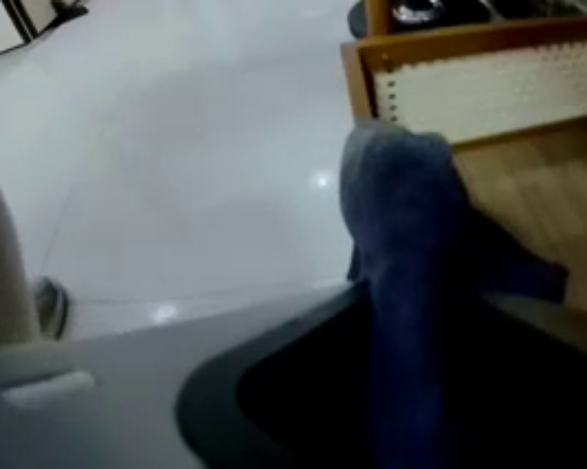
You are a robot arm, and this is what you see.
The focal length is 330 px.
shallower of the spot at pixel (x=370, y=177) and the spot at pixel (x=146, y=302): spot at pixel (x=370, y=177)
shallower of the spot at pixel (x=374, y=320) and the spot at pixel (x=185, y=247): spot at pixel (x=374, y=320)
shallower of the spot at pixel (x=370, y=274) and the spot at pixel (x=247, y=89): spot at pixel (x=370, y=274)
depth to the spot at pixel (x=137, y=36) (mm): 802
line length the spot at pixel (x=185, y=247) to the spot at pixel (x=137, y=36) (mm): 718
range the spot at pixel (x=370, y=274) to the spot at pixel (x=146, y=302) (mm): 340
